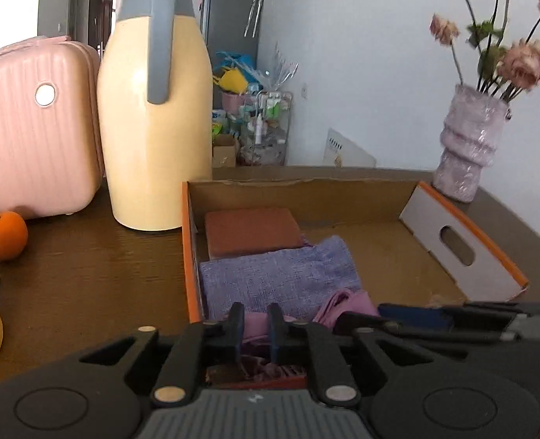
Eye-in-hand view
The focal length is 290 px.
What's the camera depth reading for pixel (393, 203)? It's about 15.7 inches away.
What's the distance to pixel (337, 33) from the camera position? 50.6 inches.
From where this photo was taken, how far away is pixel (407, 85)? It's 36.4 inches away.
Work out which of pixel (338, 65) and pixel (406, 137) is closer to the camera. That's pixel (406, 137).
If I drew a straight line from pixel (417, 218) to pixel (406, 137), how long would it be? That's roughly 28.7 inches.
Along the viewing direction, how far away is pixel (417, 218)? It's roughly 15.2 inches from the lens.
camera to pixel (296, 76) distance pls It's roughly 71.5 inches from the lens.
